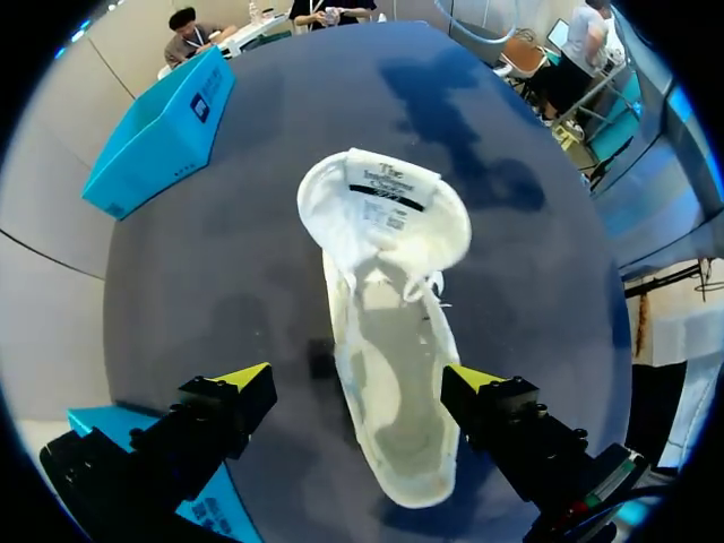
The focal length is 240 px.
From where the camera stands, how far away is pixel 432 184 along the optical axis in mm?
83

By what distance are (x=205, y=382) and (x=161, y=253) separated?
352mm

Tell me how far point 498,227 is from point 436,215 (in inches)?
8.04

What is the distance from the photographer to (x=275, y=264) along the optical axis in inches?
10.28

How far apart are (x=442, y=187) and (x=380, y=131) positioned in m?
0.28

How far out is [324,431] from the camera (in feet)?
0.69

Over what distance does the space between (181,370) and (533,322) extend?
44.2 cm

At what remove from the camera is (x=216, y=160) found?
32.2 centimetres

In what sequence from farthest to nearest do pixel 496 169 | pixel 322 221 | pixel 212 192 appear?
pixel 212 192 > pixel 496 169 > pixel 322 221

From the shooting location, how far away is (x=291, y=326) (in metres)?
0.24

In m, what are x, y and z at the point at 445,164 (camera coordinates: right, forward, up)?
(0.113, 0.276, 0.148)

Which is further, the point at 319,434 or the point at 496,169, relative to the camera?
the point at 496,169

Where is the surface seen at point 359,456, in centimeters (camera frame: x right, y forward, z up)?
(0.0, 20.0, -18.8)

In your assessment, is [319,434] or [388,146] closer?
[319,434]

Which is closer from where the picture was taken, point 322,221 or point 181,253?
point 322,221

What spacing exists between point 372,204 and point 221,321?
9.33 inches

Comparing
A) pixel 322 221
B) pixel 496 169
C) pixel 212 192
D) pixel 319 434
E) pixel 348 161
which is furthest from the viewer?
pixel 212 192

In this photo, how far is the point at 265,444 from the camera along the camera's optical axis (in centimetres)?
20.9

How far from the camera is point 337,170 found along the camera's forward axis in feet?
0.29

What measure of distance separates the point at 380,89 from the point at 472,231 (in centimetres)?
30.8

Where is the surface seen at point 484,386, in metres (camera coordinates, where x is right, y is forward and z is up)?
(0.046, 0.072, -0.040)

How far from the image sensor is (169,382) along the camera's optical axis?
233 mm

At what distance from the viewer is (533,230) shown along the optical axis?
243 mm
